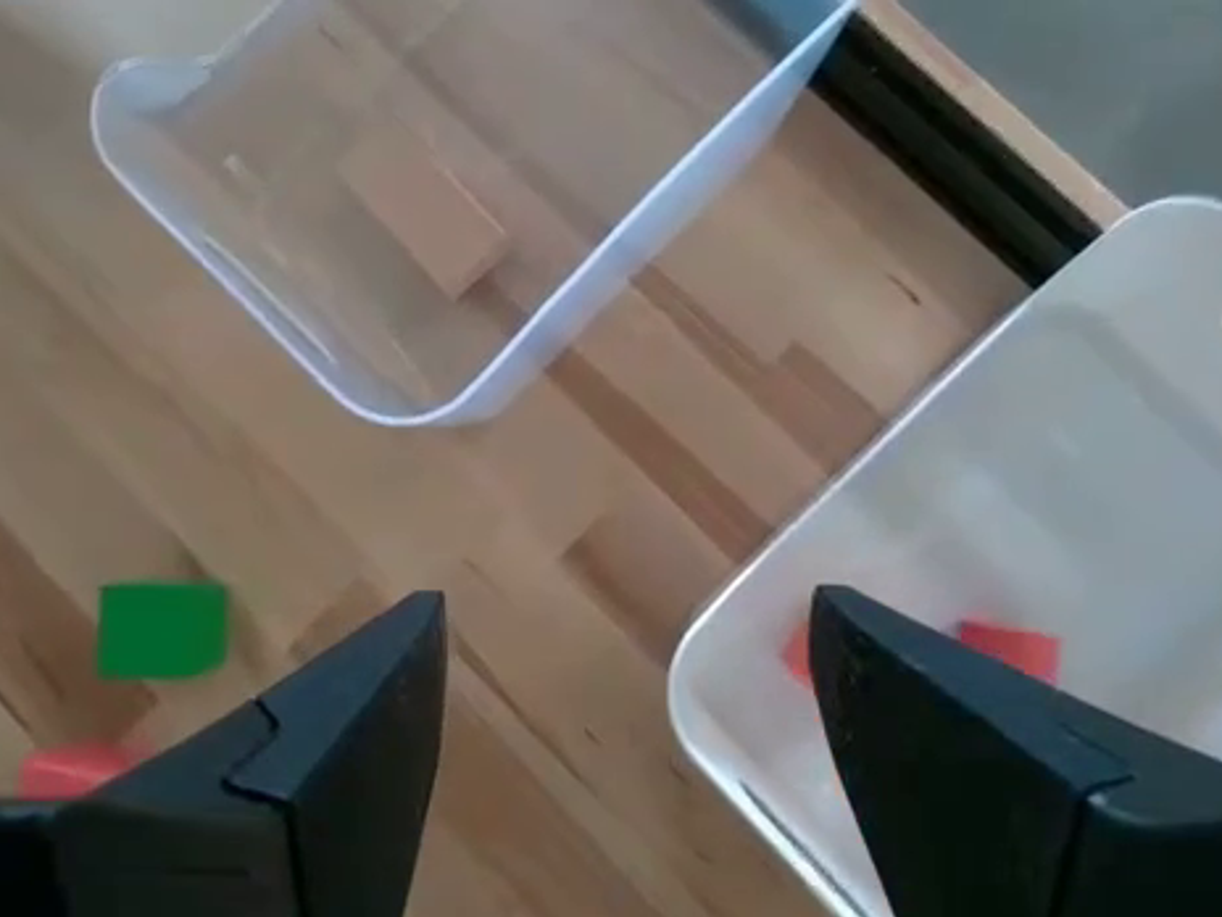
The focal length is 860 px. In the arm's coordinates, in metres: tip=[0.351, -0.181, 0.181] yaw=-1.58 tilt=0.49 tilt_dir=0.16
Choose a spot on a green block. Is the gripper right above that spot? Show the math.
Green block: pixel (161, 636)
Where the gripper would land: (634, 597)
Offset right in the image ≈ -0.151 m
Offset up in the image ≈ -0.011 m
Image right, in the arm's axes = (cos(yaw), sin(yaw)) = (cos(-1.58), sin(-1.58)) = (-0.009, -1.000)
Image up, in the arm's axes = (-sin(yaw), cos(yaw)) = (1.000, -0.009)
Move = offset right × image right + offset up × image up = -0.151 × (-0.009, -1.000) + (-0.011) × (1.000, -0.009) = (-0.010, 0.151) m
Goal = tip + move = (0.351, -0.181) + (-0.010, 0.151) = (0.341, -0.030) m
Distance to move = √((-0.010)² + 0.151²) = 0.151 m
Lined up (within 0.02 m)? 0.151 ≥ 0.02, so no
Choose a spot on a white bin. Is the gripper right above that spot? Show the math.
White bin: pixel (1115, 496)
Where the gripper would land: (634, 597)
Offset right in the image ≈ 0.161 m
Offset up in the image ≈ 0.033 m
Image right, in the arm's axes = (cos(yaw), sin(yaw)) = (cos(-1.58), sin(-1.58)) = (-0.009, -1.000)
Image up, in the arm's axes = (-sin(yaw), cos(yaw)) = (1.000, -0.009)
Move = offset right × image right + offset up × image up = 0.161 × (-0.009, -1.000) + 0.033 × (1.000, -0.009) = (0.032, -0.161) m
Goal = tip + move = (0.351, -0.181) + (0.032, -0.161) = (0.383, -0.342) m
Distance to move = √(0.032² + (-0.161)²) = 0.164 m
Lined up (within 0.02 m)? 0.164 ≥ 0.02, so no
